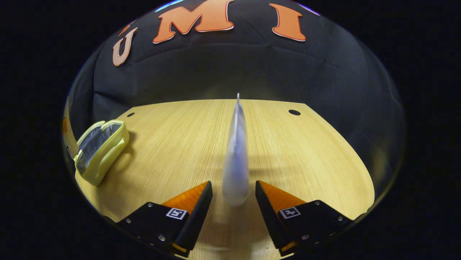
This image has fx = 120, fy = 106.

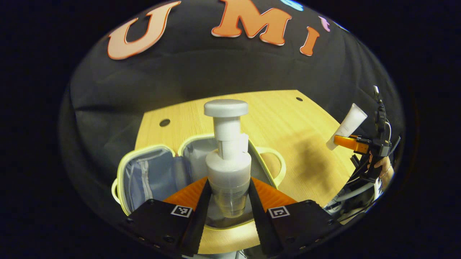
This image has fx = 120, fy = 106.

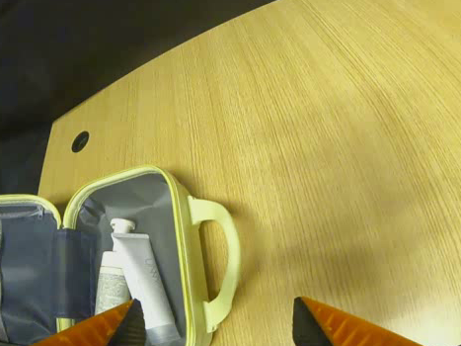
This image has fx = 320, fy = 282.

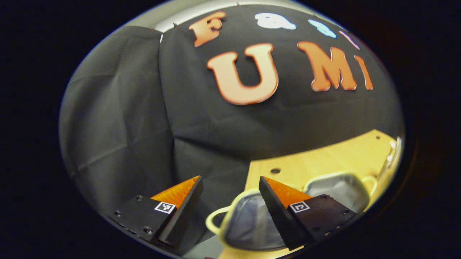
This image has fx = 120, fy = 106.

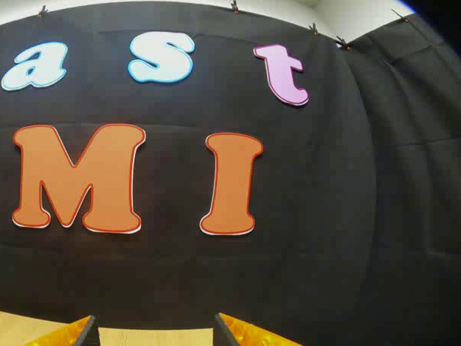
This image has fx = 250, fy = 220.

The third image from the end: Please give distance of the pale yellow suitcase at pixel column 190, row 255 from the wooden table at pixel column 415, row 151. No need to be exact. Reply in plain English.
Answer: Taking depth into account, the pale yellow suitcase at pixel column 190, row 255 and the wooden table at pixel column 415, row 151 are 0.29 metres apart.
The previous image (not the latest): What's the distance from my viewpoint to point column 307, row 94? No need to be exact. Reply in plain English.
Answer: Point column 307, row 94 lies at roughly 0.44 metres from the camera.
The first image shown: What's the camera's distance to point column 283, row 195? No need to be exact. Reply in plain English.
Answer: The distance from the camera to point column 283, row 195 comes out to 0.10 metres.
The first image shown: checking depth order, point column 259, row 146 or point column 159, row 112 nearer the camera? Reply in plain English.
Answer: Comparing point column 259, row 146 with point column 159, row 112, the nearer to the camera is point column 259, row 146.
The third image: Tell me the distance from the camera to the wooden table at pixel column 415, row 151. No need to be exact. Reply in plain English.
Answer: Along the camera's viewing axis, the wooden table at pixel column 415, row 151 is 0.33 metres out.
